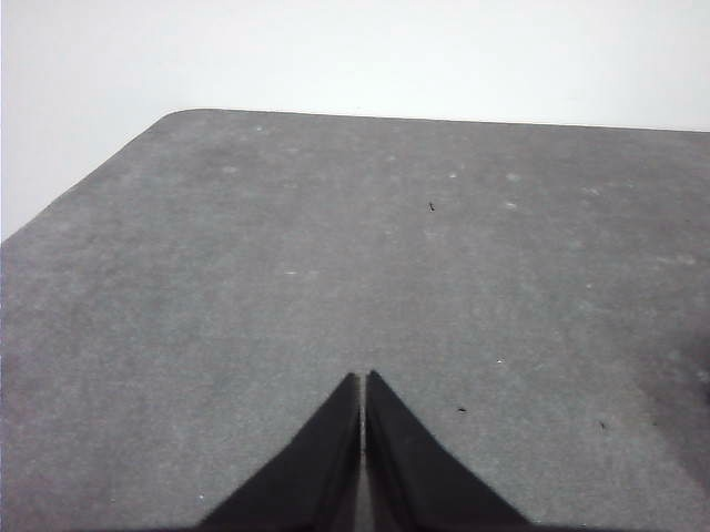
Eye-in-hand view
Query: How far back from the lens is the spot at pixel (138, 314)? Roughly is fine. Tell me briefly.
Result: The spot at pixel (138, 314) is at a depth of 13 in.
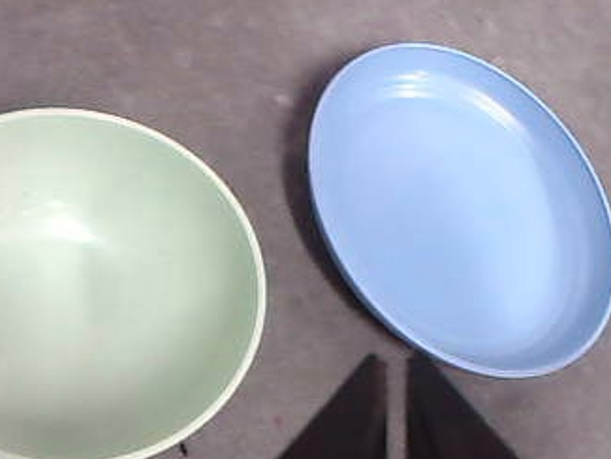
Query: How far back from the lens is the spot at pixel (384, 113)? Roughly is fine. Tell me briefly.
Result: The spot at pixel (384, 113) is at a depth of 19 in.
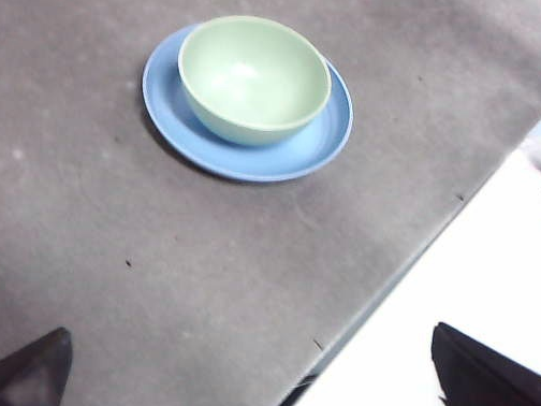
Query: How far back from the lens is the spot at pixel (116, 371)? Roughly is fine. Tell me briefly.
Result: The spot at pixel (116, 371) is at a depth of 13 in.
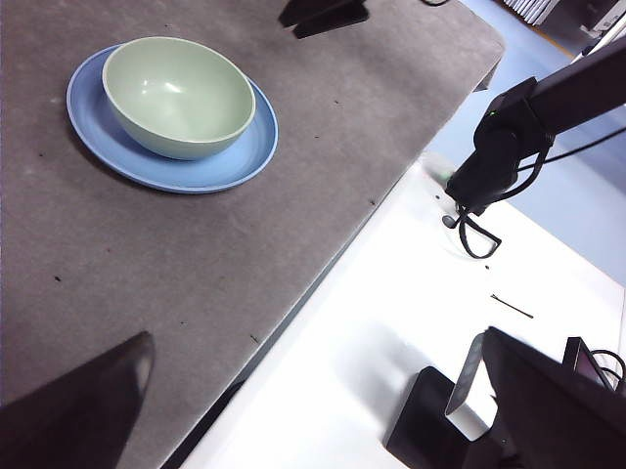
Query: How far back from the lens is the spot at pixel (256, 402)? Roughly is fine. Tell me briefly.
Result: The spot at pixel (256, 402) is at a depth of 14 in.
